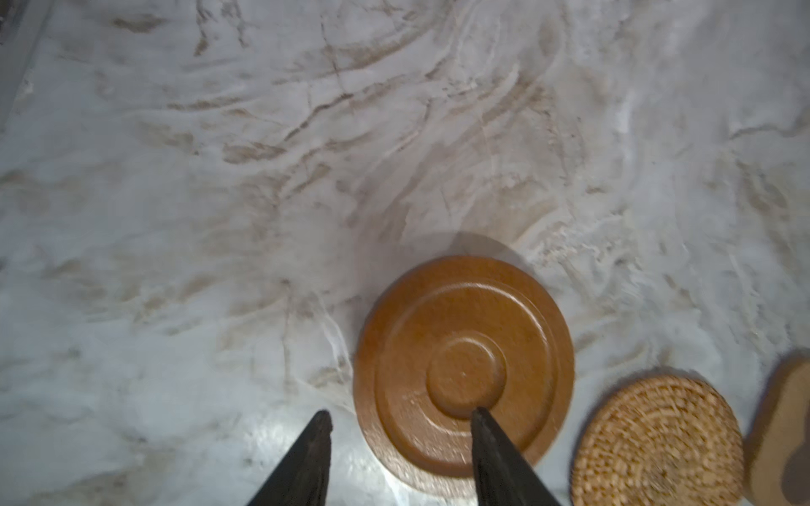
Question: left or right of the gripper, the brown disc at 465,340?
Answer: right

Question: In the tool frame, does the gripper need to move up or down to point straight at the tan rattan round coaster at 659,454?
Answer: down

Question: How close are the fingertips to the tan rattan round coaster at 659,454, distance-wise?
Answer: about 16.5 cm

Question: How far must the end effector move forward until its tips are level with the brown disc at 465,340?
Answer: about 4.7 cm

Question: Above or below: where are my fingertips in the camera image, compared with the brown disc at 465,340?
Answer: below

